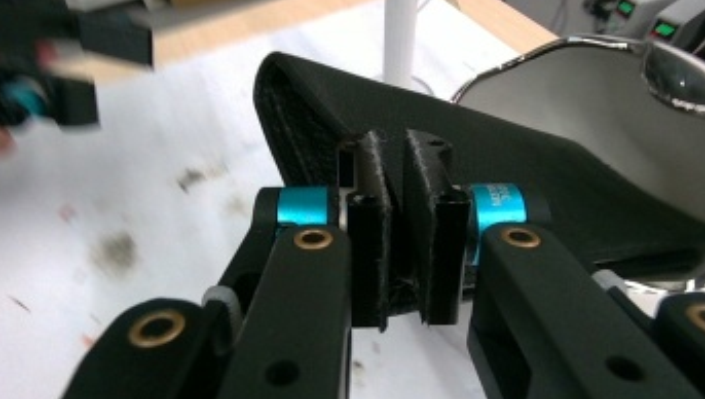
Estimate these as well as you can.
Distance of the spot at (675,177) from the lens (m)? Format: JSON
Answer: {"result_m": 0.188}
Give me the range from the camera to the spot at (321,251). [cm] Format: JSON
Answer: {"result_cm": 7.1}
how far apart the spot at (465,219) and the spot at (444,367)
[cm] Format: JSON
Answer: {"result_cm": 15.7}
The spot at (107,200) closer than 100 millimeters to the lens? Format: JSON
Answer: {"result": false}
